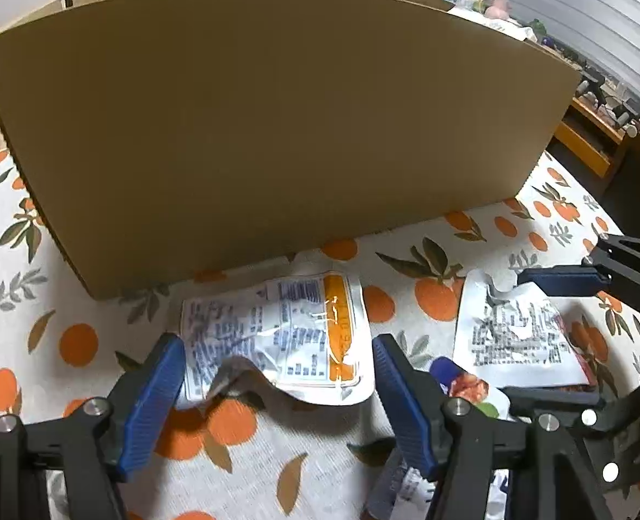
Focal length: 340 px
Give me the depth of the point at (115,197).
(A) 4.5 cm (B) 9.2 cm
B
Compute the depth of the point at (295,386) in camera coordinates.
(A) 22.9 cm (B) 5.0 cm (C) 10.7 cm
C
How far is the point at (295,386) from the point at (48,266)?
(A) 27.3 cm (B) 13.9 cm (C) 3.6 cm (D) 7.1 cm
B
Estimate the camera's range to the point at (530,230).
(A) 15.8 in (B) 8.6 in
B
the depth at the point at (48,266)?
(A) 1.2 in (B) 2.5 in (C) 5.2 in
C
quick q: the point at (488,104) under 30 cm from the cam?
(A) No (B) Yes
B
